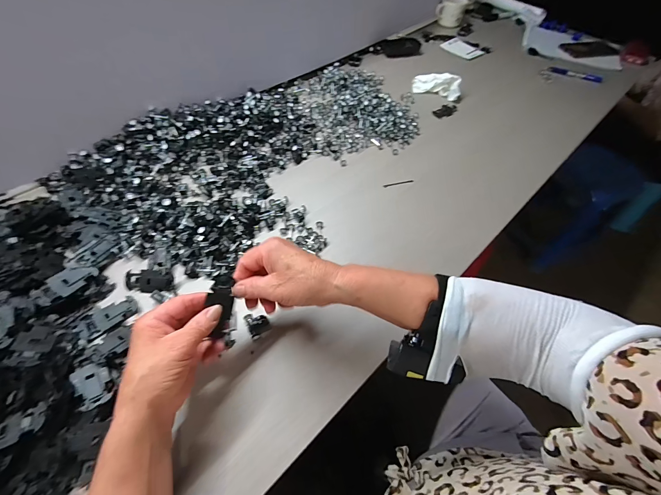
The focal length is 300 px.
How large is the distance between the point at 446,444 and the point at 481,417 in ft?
0.216

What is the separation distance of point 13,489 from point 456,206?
1.990ft

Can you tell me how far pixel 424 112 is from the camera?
656 mm

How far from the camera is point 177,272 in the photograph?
41.4 centimetres

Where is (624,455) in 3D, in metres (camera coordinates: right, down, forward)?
(0.187, 0.133, 0.190)

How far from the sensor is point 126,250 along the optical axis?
1.392 feet

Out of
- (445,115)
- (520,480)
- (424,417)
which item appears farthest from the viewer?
(445,115)

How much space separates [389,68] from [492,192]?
1.576 feet

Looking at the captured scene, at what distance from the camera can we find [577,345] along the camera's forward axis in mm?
227

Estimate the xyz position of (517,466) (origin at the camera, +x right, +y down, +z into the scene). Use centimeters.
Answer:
(17.2, 20.1, 27.4)

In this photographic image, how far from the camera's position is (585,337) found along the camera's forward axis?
0.226 meters

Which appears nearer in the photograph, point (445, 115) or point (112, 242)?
point (112, 242)

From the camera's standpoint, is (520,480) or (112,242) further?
(112,242)

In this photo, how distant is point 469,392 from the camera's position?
0.470 m

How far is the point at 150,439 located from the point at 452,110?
75.4 cm

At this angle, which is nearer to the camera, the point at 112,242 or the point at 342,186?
the point at 112,242

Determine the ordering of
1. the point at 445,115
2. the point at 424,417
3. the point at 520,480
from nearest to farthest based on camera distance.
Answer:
1. the point at 520,480
2. the point at 424,417
3. the point at 445,115

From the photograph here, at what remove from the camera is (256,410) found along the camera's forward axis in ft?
1.073

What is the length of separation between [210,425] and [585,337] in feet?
1.147

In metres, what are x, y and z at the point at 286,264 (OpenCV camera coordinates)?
(-0.043, 0.016, 0.289)

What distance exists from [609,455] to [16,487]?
470 mm

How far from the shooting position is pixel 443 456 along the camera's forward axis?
37.0 cm

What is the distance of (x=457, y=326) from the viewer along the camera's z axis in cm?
26.2
